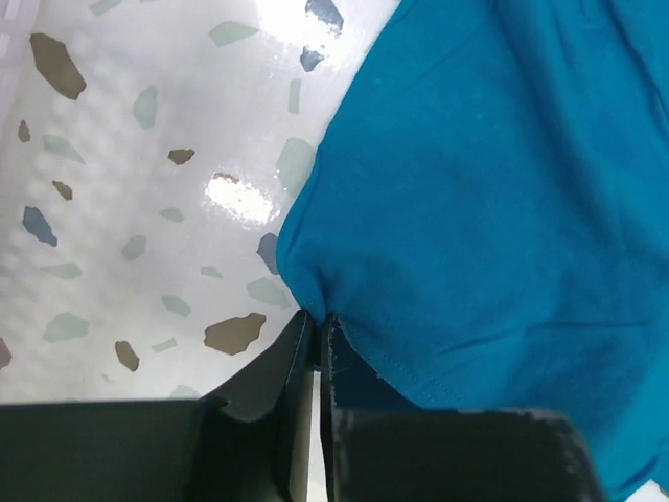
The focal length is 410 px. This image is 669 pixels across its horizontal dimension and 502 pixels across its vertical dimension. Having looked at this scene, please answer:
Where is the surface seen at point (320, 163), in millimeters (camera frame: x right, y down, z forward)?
(-7, -30, 135)

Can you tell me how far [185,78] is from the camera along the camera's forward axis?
5.09 inches

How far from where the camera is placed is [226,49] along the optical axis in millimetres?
126

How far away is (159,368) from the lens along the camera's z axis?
162 mm

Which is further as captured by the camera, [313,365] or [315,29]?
[315,29]

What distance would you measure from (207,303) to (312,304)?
40 millimetres

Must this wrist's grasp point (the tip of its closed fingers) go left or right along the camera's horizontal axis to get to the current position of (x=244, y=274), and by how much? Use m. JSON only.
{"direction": "left", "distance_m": 0.027}

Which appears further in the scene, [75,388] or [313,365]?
[75,388]

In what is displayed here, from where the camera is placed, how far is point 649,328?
0.145 meters

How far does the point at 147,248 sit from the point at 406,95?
0.104m

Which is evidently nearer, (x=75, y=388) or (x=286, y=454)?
(x=286, y=454)

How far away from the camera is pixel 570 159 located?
13.0 cm

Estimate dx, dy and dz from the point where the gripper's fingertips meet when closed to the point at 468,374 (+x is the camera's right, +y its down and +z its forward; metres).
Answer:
(0.056, 0.021, 0.005)

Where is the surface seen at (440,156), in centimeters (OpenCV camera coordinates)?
(3.2, -3.2, 13.3)

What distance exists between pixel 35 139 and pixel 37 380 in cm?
9.7

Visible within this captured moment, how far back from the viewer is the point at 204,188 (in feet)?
0.458

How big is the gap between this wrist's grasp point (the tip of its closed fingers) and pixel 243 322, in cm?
3.0

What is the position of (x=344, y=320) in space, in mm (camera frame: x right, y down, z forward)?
(1, 24, 150)

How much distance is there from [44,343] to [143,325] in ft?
0.141

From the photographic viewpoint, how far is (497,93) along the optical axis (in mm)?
128

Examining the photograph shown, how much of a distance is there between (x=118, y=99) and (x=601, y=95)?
0.506 ft

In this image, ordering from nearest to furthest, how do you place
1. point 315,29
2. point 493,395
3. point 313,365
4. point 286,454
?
1. point 286,454
2. point 313,365
3. point 315,29
4. point 493,395

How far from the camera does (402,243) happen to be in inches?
5.55

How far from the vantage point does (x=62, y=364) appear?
0.163 meters

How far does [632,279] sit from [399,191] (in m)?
0.087

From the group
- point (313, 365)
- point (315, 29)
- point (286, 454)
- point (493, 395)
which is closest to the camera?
point (286, 454)

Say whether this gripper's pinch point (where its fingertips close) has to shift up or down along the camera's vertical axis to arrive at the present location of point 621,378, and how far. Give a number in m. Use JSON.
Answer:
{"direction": "down", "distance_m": 0.021}
